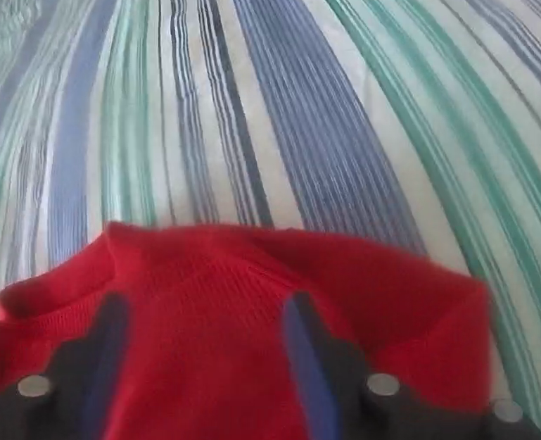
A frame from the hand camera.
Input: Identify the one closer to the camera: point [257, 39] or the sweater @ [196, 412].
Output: sweater @ [196, 412]
